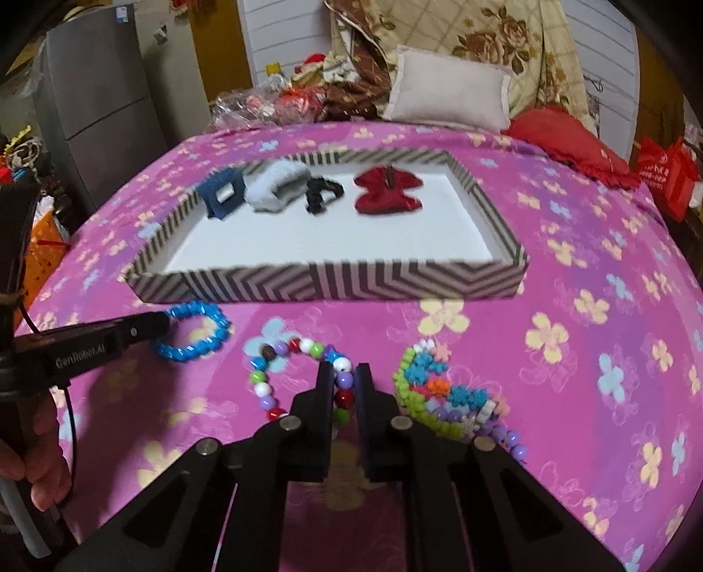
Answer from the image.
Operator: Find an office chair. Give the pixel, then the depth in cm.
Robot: not in this picture
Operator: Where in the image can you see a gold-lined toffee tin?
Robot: no gold-lined toffee tin in this image
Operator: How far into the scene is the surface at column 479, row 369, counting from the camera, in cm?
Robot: 14.2
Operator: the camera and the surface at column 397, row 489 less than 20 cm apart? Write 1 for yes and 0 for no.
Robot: 1
